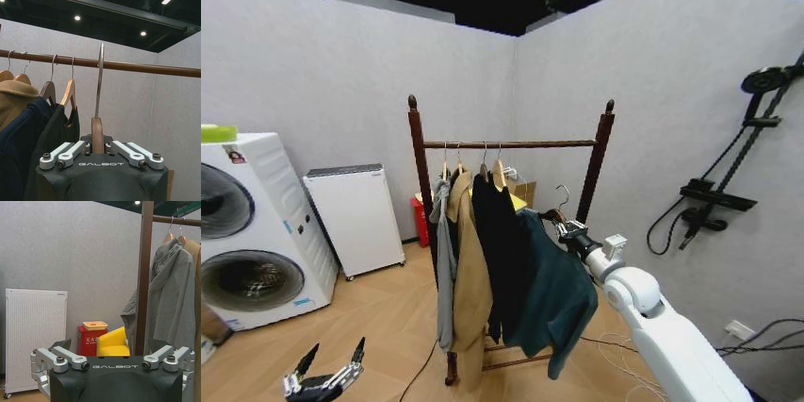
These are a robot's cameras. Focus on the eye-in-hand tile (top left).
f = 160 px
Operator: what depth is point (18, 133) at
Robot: About 0.3 metres
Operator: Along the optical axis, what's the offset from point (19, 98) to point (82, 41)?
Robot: About 1.7 metres
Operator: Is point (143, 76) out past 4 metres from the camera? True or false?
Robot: False
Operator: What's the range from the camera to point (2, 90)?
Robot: About 0.4 metres
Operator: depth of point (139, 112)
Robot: About 2.3 metres
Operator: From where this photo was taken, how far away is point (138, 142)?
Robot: About 2.2 metres
